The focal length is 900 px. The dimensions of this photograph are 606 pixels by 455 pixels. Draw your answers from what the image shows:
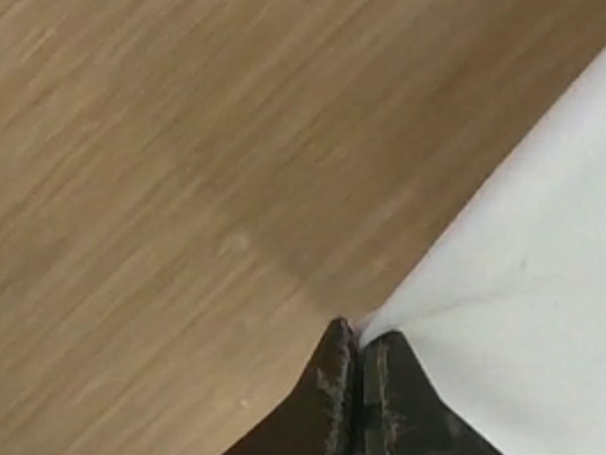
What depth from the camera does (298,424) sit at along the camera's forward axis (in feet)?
0.33

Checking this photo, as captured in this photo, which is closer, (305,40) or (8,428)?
(305,40)

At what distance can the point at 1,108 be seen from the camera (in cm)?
33.6

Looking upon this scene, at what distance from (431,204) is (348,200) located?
3.0 centimetres

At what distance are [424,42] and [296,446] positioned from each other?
9.57 inches

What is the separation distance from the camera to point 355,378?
0.12 meters

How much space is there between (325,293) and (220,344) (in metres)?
0.04

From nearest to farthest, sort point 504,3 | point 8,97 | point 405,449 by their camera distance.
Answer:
point 405,449
point 504,3
point 8,97

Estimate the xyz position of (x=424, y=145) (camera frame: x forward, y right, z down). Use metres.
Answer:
(0.321, 0.044, -0.030)

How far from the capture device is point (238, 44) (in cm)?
32.3

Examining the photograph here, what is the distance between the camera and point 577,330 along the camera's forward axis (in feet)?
0.83

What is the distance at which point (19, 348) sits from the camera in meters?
0.35

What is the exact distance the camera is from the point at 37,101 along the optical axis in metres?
0.33

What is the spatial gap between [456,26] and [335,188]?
72 mm

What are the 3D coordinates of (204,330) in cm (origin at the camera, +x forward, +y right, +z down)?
(34.1, -3.6, 3.9)

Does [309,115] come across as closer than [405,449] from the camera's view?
No

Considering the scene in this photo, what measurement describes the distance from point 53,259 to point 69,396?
5.3 cm

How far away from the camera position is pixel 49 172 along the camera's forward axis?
1.109ft

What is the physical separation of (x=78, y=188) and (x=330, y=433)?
257 mm

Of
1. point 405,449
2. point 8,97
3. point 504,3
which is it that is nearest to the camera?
point 405,449

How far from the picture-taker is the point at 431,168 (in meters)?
0.32

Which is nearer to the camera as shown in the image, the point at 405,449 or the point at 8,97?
the point at 405,449

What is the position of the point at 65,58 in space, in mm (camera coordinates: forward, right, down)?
(331, -84, -60)
